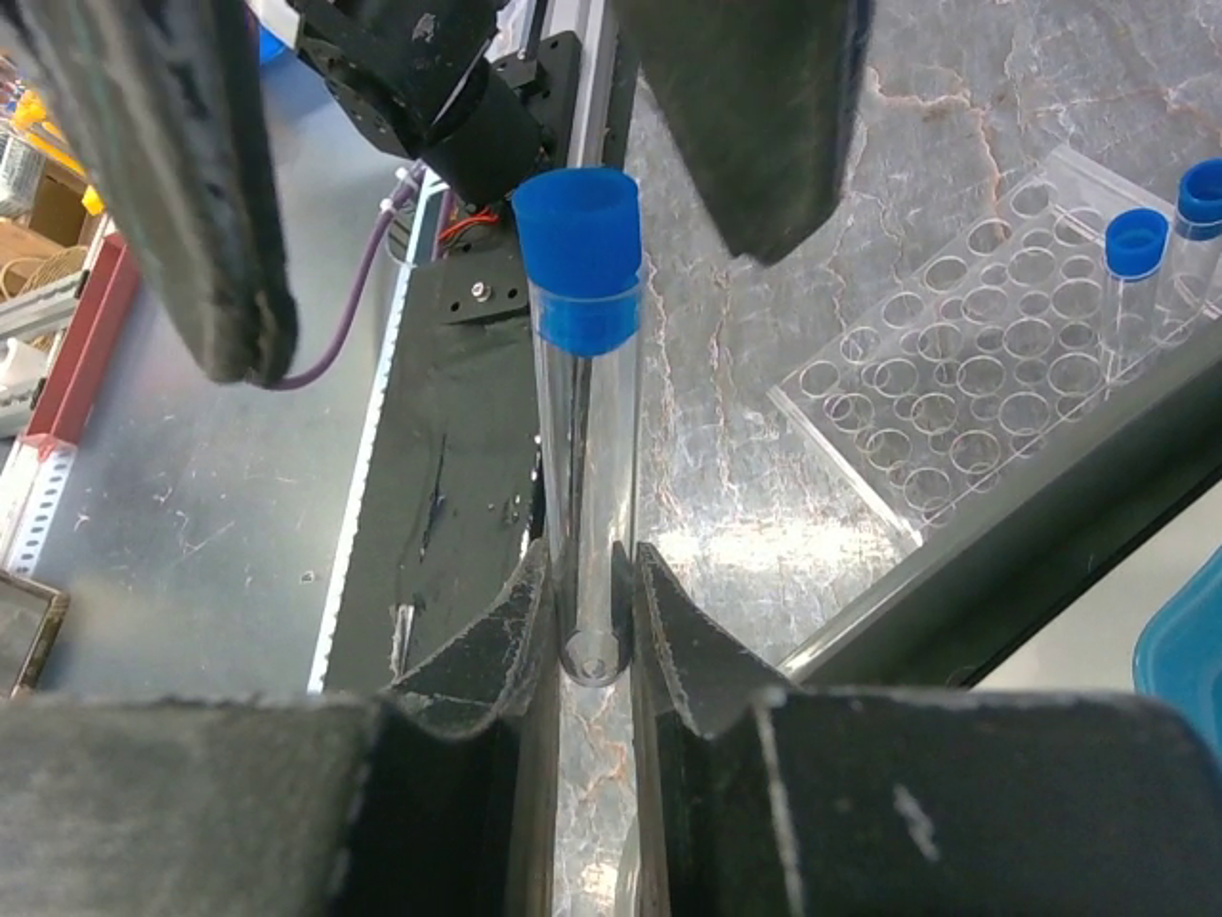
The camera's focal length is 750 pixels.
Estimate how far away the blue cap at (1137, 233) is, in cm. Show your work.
True size: about 1.7 cm
Endpoints: (1137, 209), (1137, 277)
Size in the image = 277 - 209 = 68 px
Depth = focal length * true size / size in the image = 750 * 1.7 / 68 = 18.8 cm
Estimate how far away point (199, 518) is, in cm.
48.6
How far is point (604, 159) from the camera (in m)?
0.424
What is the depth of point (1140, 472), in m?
0.205
